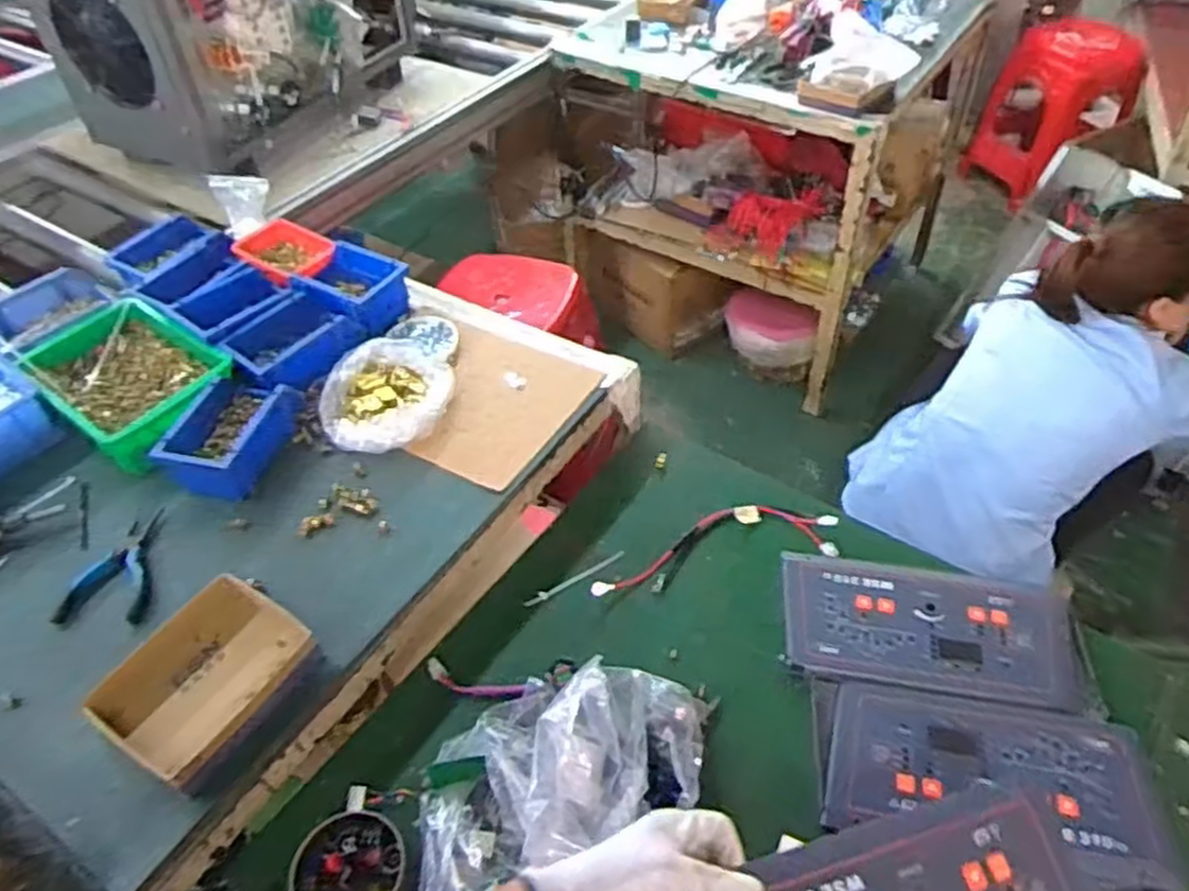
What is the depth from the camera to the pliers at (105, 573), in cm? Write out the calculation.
Edges: (51, 622), (164, 513)
Actual span across the view ≈ 17.5 cm
Apparent span = sqrt((164 - 51)^2 + (622 - 513)^2) = 157 px
Focal length ≈ 830 px
Depth = focal length * actual span / apparent span = 830 * 17.5 / 157 = 92.5 cm
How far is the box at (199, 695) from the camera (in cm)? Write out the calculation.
Edges: (277, 602), (128, 757)
Actual span across the view ≈ 20.7 cm
Apparent span = sqrt((277 - 128)^2 + (757 - 602)^2) = 215 px
Depth = focal length * actual span / apparent span = 830 * 20.7 / 215 = 79.9 cm
